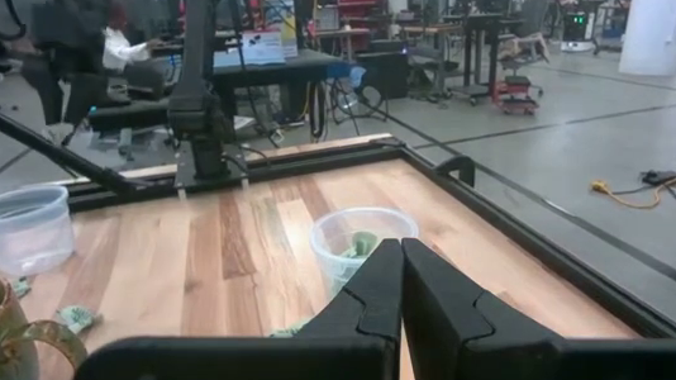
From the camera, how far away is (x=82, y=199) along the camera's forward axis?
0.700 meters

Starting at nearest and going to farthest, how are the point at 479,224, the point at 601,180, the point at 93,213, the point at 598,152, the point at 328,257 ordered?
1. the point at 328,257
2. the point at 479,224
3. the point at 93,213
4. the point at 601,180
5. the point at 598,152

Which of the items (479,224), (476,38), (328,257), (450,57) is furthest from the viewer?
(450,57)

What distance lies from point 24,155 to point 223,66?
3.233m

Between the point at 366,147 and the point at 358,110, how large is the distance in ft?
11.228

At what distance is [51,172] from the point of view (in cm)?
313.5

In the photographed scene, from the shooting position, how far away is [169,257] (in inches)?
21.55

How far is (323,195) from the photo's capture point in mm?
692

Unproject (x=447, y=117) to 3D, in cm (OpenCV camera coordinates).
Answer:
(114.0, -75.5, 419.3)

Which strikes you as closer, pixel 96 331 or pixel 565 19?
pixel 96 331

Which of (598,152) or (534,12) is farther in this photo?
(534,12)

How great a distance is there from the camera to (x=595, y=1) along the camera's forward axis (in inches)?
186.99

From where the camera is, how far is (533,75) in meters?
5.048

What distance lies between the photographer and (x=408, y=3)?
4.742 meters

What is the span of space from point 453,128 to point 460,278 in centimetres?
394.3

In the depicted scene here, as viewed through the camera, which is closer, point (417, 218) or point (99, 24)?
point (99, 24)

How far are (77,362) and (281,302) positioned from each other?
19.4 centimetres

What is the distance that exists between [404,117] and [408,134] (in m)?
0.616

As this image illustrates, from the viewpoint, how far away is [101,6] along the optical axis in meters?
0.466

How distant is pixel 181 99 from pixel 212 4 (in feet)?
0.582

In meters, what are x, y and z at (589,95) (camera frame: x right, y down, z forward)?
(2.775, -1.040, 4.338)

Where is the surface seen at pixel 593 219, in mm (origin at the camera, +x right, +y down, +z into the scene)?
(1432, 167, 2217)

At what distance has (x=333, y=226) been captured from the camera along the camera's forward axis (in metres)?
0.432
